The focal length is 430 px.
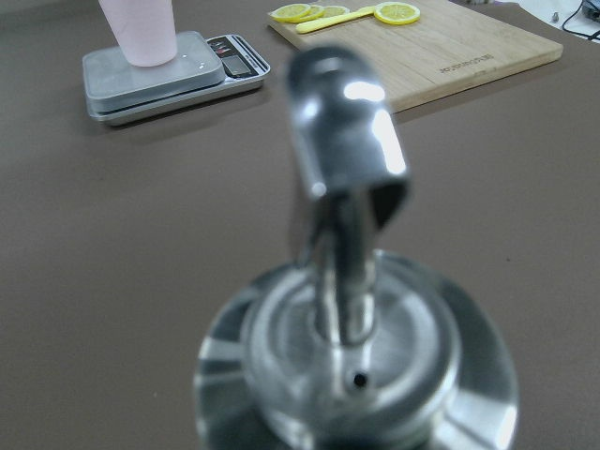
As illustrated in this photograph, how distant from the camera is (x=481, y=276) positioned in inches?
11.18

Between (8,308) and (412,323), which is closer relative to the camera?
(412,323)

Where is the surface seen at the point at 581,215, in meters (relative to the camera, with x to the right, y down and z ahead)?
(0.205, -0.006, 0.317)

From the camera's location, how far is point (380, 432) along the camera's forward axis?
0.12 meters

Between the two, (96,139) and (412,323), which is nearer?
(412,323)

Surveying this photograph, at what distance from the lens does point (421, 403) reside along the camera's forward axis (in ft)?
0.40

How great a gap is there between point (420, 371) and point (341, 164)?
6.8cm

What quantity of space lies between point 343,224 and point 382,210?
0.01m

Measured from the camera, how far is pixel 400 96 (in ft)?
1.43

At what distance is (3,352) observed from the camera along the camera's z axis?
0.27m

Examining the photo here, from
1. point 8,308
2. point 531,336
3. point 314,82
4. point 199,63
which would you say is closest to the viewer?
point 314,82

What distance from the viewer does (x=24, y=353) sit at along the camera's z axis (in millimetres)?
268

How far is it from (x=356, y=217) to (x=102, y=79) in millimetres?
457

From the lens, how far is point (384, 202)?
0.11 m

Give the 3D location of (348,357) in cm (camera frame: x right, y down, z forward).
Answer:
(1.4, 4.0, 13.0)

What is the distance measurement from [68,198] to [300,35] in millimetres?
364

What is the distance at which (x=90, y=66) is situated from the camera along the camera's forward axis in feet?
1.64

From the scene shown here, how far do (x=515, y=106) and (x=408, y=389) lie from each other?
39.7cm

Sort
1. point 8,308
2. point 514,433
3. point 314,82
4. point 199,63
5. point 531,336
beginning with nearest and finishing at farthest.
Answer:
point 314,82 < point 514,433 < point 531,336 < point 8,308 < point 199,63

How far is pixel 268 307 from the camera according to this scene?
0.15 meters

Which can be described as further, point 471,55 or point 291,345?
point 471,55

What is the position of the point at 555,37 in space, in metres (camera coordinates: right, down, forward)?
(0.320, -0.234, 0.543)

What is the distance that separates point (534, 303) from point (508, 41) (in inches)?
14.61
